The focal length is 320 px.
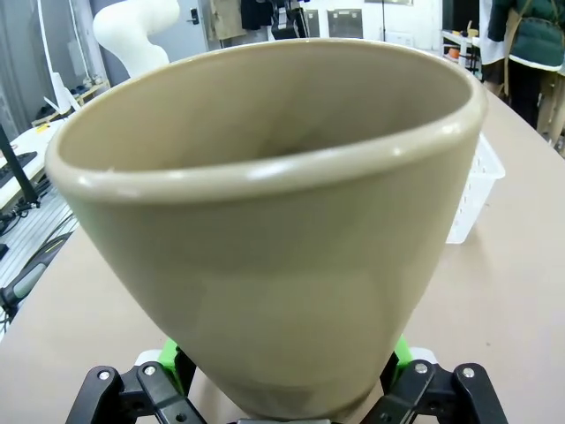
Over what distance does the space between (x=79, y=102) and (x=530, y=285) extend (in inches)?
127.49

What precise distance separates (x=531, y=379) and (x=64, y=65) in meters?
3.805

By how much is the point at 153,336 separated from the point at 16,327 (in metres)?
0.148

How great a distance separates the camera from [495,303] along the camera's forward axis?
0.589ft

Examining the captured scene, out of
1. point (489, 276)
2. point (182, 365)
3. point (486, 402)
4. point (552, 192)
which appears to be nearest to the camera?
point (486, 402)

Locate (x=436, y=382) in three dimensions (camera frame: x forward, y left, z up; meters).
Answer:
(0.084, -0.047, -0.050)

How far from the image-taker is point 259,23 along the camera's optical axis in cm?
318.9

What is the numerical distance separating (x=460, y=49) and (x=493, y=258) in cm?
287.8

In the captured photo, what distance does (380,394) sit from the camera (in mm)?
150

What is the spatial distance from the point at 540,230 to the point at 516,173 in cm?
9.7

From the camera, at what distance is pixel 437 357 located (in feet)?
0.528

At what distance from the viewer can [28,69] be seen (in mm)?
1989

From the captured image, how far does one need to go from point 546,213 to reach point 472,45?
249.3cm

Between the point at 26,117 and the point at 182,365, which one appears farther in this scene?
the point at 26,117

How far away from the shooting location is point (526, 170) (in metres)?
0.291

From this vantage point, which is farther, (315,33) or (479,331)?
(315,33)

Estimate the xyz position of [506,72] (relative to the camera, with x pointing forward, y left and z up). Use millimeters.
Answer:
(1281, -1179, 802)

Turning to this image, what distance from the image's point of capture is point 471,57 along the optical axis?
6.598 ft

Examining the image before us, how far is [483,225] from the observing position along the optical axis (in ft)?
0.777

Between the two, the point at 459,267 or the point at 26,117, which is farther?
the point at 26,117

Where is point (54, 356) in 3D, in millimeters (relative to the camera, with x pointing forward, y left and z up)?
(180, 170, -98)

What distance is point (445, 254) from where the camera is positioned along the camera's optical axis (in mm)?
219

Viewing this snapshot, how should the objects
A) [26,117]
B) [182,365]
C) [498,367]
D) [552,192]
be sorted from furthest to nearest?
[26,117] → [552,192] → [498,367] → [182,365]
